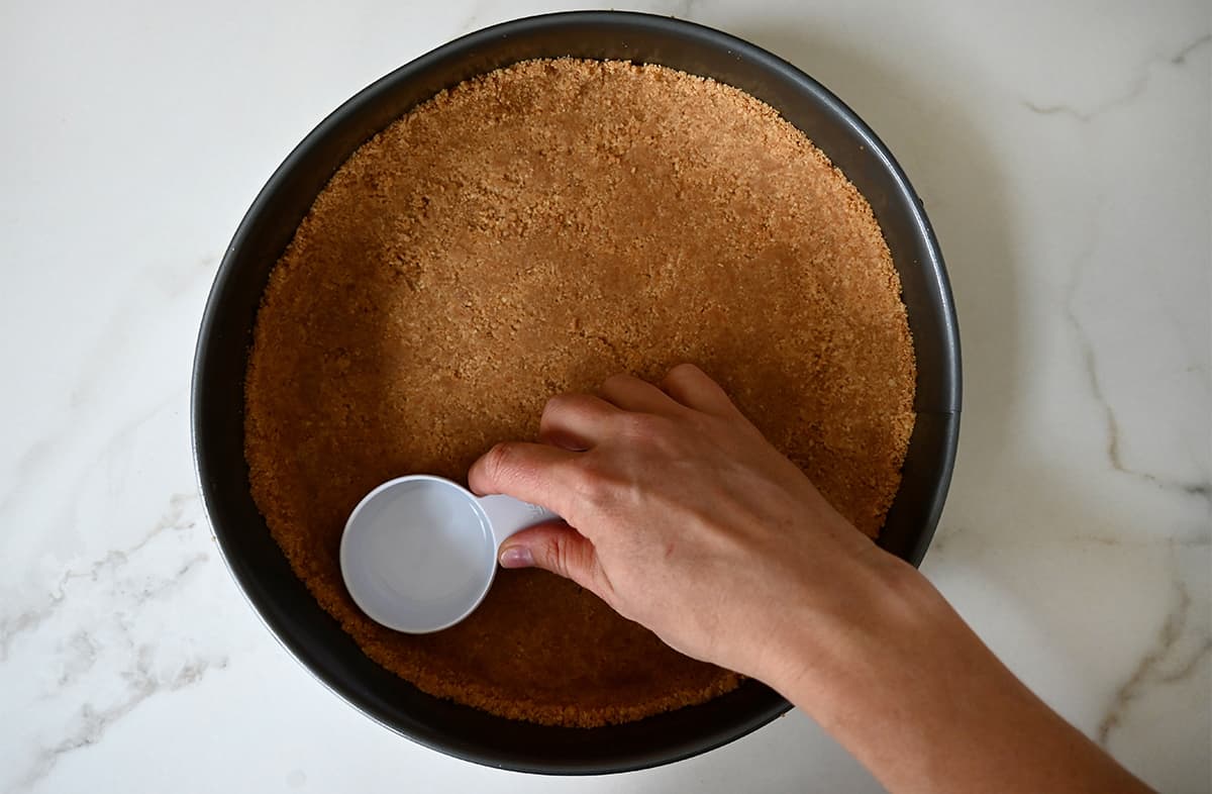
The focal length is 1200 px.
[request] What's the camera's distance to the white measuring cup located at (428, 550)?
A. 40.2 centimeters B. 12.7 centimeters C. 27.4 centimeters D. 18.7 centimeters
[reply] A
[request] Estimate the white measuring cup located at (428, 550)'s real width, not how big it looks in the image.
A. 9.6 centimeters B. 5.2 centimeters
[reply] B
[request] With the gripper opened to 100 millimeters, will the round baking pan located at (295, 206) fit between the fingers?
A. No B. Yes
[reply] A
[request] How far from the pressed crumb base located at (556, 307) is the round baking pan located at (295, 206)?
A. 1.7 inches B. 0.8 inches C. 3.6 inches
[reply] C
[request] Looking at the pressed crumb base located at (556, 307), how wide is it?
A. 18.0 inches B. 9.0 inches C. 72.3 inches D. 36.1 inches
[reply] B
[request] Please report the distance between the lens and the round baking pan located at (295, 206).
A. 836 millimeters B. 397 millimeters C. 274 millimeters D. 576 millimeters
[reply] B
